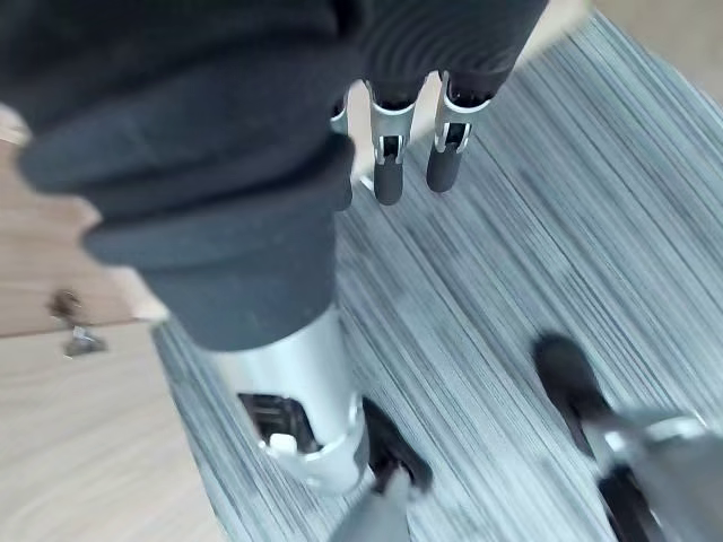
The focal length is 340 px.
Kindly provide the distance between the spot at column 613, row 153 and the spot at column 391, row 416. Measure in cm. 52.1
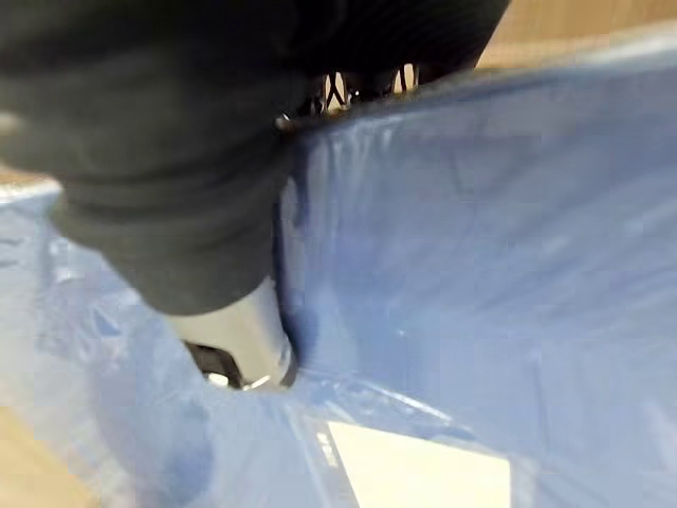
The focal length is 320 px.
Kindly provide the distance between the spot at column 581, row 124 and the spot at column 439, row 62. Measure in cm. 5.6
